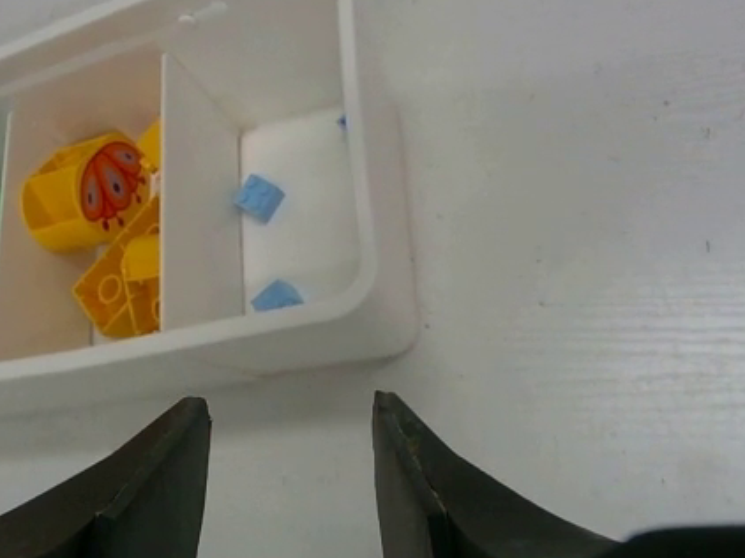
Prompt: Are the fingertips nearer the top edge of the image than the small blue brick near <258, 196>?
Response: No.

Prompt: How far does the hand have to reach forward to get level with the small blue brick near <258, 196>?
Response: Approximately 16.1 centimeters.

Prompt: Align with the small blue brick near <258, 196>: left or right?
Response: Looks like left.

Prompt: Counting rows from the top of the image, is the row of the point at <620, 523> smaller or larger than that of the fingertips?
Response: The row number is larger for the point at <620, 523>.

